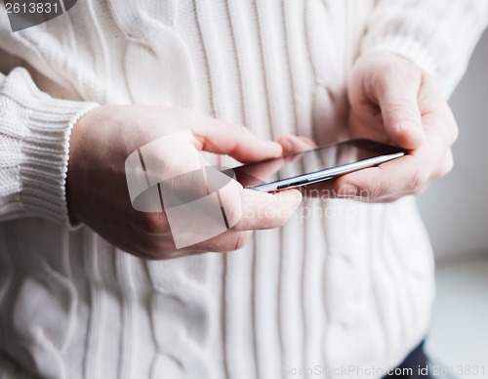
Let me know the depth of the smartphone. Measure in centimeters. -> 48.7 cm.
The ribbed sweater cuff at pixel (48, 156) is how far from the camera (centimeters)? -> 45.8 cm.
Seen from the camera, which is farther off, the spot at pixel (372, 9) or the spot at pixel (190, 63)? -> The spot at pixel (372, 9).
What's the depth of the spot at pixel (318, 241) in this frame (centimeters)? -> 56.6 cm.
What is the depth value of the spot at pixel (155, 42) (centimeters)? -> 48.8 cm.
Roughly how far is the ribbed sweater cuff at pixel (48, 156) from the smartphone at pixel (314, 165) in the actual scene (centimeters)? -> 18.6 cm.
How much distance lies between the spot at pixel (190, 63) and the spot at pixel (318, 241), point to point (centimeters)? -> 18.4 cm.
